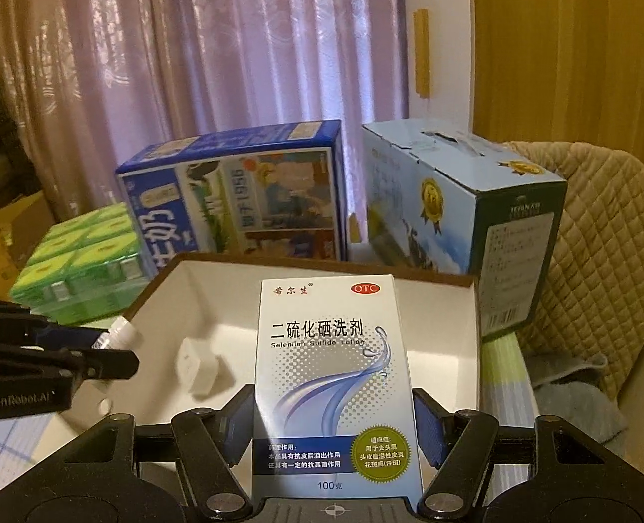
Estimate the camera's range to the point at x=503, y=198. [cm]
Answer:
30.7
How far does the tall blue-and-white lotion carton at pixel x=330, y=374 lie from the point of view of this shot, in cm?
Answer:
13.1
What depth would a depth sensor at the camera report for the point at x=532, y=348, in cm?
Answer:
59.5
